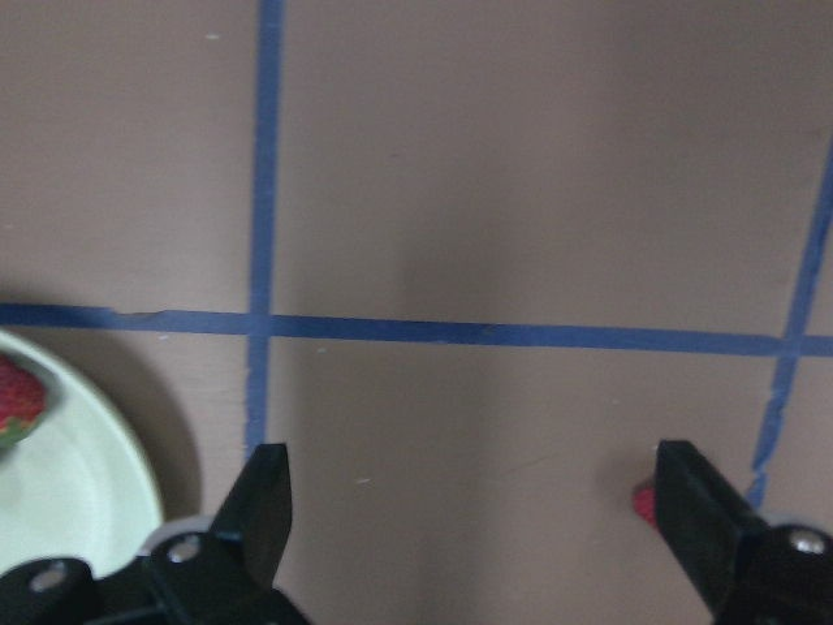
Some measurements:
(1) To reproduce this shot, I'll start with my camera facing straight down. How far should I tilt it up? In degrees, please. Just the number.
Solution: 13
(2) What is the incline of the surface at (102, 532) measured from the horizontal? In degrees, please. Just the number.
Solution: 13
